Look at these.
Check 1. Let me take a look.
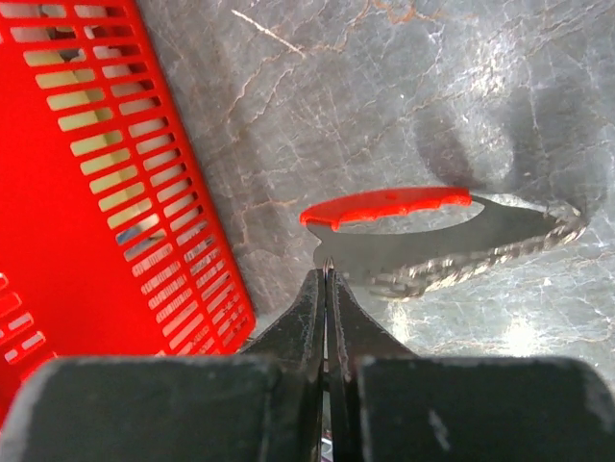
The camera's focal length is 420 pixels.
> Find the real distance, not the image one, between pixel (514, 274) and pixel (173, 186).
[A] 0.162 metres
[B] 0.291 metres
B
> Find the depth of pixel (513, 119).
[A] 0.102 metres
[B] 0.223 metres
B
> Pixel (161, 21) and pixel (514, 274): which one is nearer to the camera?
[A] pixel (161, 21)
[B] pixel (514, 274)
B
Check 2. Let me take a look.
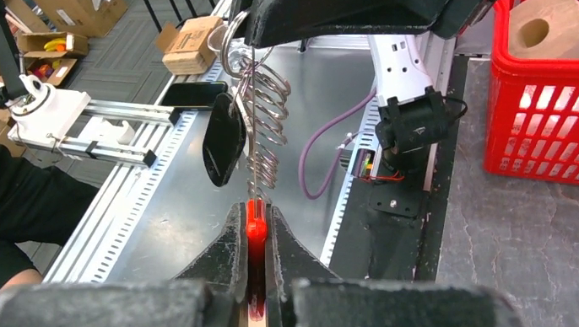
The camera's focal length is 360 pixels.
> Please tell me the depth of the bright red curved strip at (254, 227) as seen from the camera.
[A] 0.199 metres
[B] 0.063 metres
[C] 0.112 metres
C
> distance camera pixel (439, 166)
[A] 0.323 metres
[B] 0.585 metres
B
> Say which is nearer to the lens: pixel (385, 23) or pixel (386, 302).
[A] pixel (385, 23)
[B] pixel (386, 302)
B
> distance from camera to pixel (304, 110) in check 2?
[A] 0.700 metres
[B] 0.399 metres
A
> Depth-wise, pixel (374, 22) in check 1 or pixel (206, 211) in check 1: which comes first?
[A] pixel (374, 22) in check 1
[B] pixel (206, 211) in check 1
A
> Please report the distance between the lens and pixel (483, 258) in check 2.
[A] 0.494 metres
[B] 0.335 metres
A
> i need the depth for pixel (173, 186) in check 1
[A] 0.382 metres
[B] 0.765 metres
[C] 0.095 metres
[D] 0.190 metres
A
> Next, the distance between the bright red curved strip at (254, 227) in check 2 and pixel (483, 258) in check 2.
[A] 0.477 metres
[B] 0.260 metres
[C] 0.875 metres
A
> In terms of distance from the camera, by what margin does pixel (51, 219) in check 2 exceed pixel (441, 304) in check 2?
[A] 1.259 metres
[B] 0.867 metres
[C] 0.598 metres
B
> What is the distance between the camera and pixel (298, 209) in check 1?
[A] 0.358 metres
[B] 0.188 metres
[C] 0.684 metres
A
